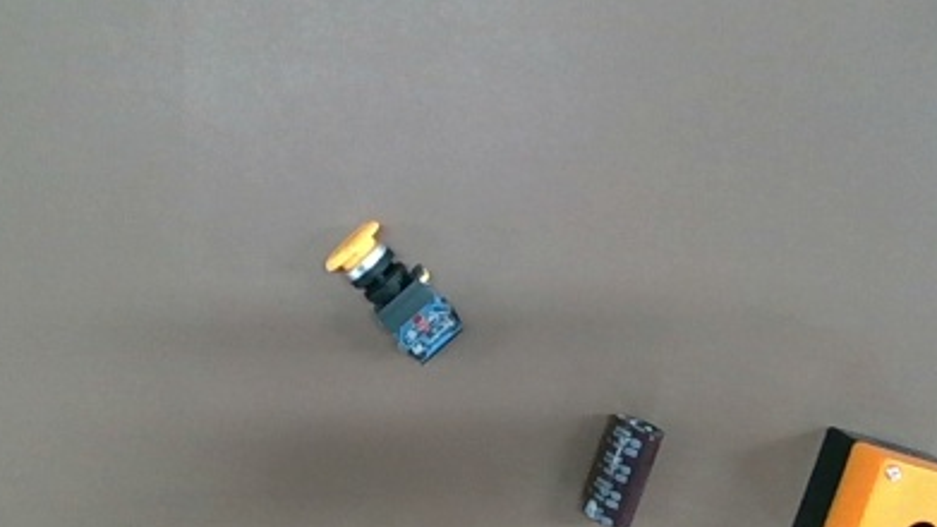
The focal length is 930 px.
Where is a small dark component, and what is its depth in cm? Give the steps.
Pixel: (629, 446)
Edges: (603, 522), (638, 418)
Size in the image = sqrt((638 - 603)^2 + (522 - 418)^2) = 110 px
Physical size ≈ 6.4 cm
Depth = focal length * physical size / size in the image = 930 * 6.4 / 110 = 54.1 cm
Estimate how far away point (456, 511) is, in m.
0.559
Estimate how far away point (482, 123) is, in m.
0.529
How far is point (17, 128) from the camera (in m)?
0.524
